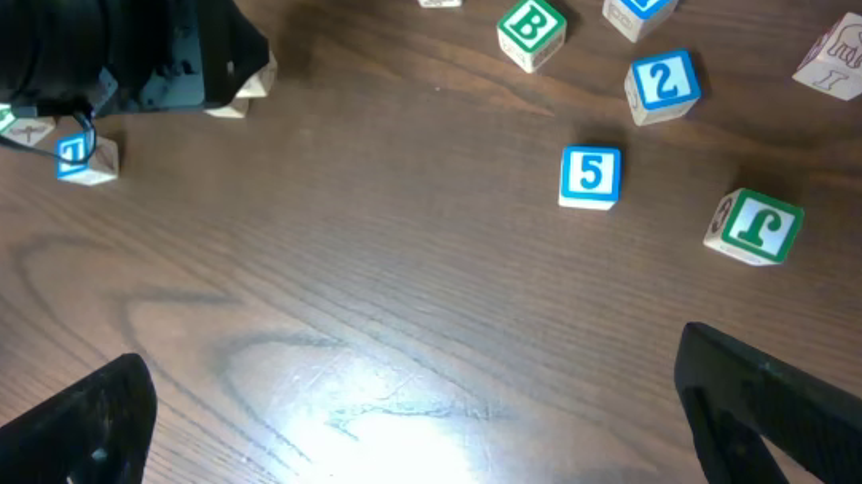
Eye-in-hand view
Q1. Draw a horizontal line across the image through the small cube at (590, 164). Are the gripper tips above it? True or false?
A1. False.

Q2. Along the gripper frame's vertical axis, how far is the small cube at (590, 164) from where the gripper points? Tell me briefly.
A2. Shift 1.2 inches down.

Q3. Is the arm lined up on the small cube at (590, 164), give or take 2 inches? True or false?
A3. False.

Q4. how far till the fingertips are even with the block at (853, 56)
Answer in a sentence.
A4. The axial distance from the jaws to the block at (853, 56) is 7.6 inches.

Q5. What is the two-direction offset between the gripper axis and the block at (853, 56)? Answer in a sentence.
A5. It's 8.9 inches right and 1.1 inches up in the gripper's frame.

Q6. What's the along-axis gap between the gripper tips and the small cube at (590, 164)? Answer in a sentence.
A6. The small cube at (590, 164) lies ahead of the gripper tips, along the gripper axis, by 7.5 inches.

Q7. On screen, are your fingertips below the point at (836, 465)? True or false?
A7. False.

